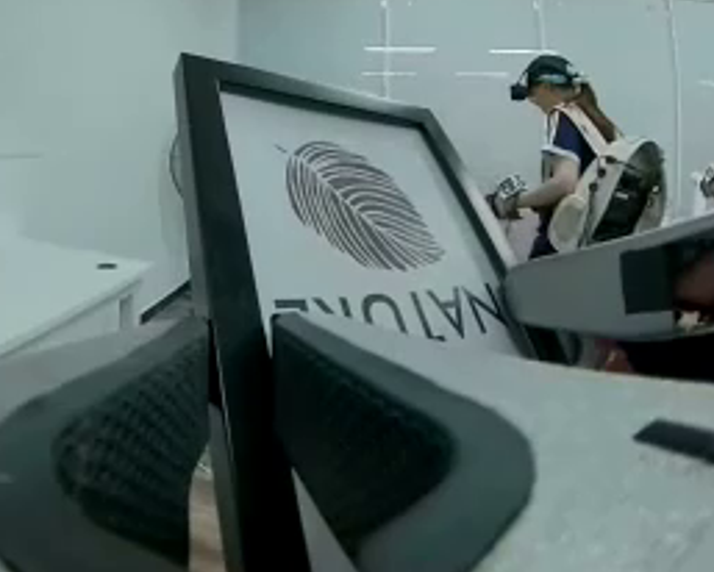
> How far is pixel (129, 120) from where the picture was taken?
~188.9 centimetres.
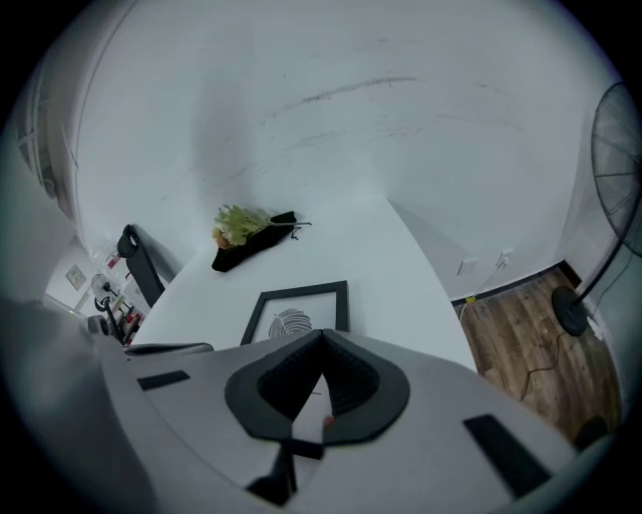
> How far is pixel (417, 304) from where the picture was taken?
~17.4 centimetres.
